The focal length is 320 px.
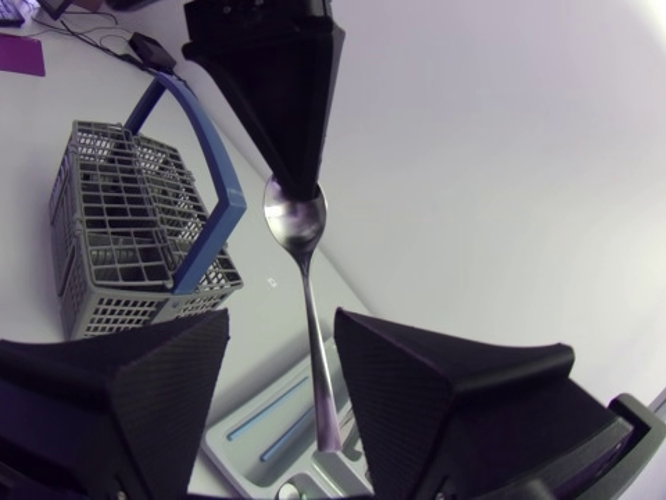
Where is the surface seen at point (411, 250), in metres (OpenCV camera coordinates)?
(0.184, 0.003, 0.726)

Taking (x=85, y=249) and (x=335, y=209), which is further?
(x=335, y=209)

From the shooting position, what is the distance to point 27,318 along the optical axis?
18.1cm

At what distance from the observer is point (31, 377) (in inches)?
1.34

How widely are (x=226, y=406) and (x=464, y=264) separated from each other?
0.577 m

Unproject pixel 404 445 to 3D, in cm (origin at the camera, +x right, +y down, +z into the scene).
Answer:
(2.0, 5.1, 7.0)

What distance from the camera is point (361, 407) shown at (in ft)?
0.331

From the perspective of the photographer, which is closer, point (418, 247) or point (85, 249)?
point (85, 249)

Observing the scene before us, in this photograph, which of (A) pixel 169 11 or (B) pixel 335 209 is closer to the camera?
(B) pixel 335 209

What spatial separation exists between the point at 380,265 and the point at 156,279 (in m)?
0.605

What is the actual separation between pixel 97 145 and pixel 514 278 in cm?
79.4

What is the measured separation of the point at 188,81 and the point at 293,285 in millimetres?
853

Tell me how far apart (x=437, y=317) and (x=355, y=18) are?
79.5cm

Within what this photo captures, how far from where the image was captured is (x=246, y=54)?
86 mm

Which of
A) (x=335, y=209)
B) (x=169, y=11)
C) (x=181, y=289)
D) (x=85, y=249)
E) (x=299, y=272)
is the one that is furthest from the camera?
(x=169, y=11)

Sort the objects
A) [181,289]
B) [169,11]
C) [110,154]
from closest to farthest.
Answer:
[181,289], [110,154], [169,11]

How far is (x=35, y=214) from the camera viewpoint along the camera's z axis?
244 mm

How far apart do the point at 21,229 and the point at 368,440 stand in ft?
1.249

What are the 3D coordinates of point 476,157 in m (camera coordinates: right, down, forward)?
(0.331, -0.201, 0.643)

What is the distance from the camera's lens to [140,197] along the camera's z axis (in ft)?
0.805

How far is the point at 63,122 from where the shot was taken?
35.7 cm

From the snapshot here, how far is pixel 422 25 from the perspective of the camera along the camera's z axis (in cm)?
63.0

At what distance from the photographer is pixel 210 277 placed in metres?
0.259
